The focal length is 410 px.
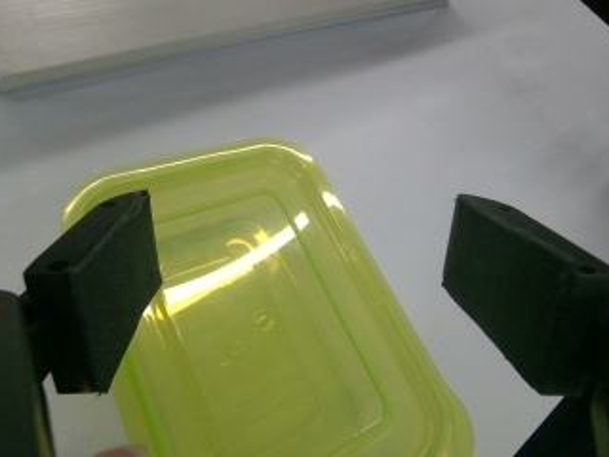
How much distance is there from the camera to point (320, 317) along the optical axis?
0.213m

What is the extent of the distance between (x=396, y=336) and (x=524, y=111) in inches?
11.42

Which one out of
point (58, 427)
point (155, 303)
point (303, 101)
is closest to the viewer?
point (58, 427)

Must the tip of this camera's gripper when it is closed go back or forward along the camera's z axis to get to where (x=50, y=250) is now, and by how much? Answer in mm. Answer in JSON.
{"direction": "back", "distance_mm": 36}

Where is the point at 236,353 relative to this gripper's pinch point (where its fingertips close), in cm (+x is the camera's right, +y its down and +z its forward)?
(-2.8, 6.2, 8.2)

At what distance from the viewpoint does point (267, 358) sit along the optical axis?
19.3cm

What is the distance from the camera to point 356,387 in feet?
0.665

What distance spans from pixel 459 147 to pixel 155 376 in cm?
26.2

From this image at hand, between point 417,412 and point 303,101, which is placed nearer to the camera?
point 417,412

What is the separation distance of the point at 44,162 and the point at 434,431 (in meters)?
0.213

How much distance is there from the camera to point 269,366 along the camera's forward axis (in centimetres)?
19.2

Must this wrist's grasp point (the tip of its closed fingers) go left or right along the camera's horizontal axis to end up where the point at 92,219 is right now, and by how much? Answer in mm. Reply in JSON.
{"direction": "left", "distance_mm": 42}

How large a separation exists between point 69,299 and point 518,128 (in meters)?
0.373

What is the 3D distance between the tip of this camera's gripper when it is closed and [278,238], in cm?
11.9

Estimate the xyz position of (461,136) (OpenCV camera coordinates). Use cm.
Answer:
(11.9, -7.1, 32.5)

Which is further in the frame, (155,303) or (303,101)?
(303,101)

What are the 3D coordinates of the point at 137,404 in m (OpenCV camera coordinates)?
(-0.069, 0.073, 0.165)

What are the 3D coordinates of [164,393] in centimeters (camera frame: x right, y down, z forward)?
(-5.9, 7.0, 17.0)

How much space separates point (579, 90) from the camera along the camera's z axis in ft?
1.378

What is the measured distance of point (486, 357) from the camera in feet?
0.780

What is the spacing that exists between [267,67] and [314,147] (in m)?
0.070

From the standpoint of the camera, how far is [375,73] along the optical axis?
324mm

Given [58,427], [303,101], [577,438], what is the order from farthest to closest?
[303,101] > [577,438] > [58,427]

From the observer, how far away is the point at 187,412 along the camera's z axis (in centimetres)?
17.0

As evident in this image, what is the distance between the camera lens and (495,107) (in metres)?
0.358

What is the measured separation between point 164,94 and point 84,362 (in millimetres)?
208

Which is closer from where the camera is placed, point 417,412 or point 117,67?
point 417,412
